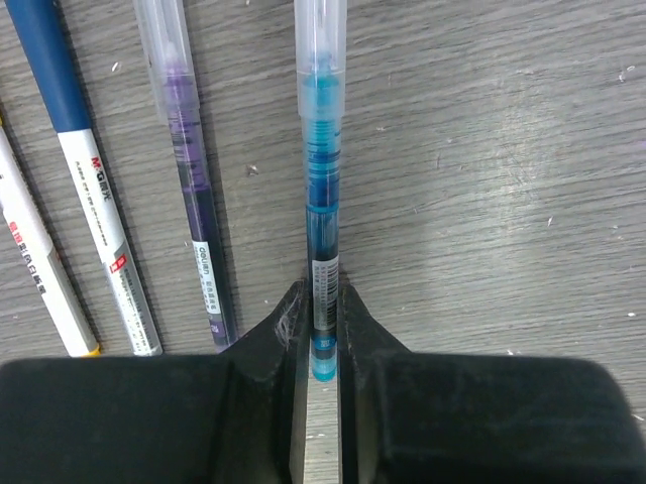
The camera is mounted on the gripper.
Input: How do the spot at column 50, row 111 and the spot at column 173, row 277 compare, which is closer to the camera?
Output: the spot at column 50, row 111
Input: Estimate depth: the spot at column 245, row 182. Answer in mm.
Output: 137 millimetres
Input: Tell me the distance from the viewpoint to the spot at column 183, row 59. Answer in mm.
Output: 118 millimetres
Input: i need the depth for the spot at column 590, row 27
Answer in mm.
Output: 111 millimetres
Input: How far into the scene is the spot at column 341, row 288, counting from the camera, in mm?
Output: 135 millimetres
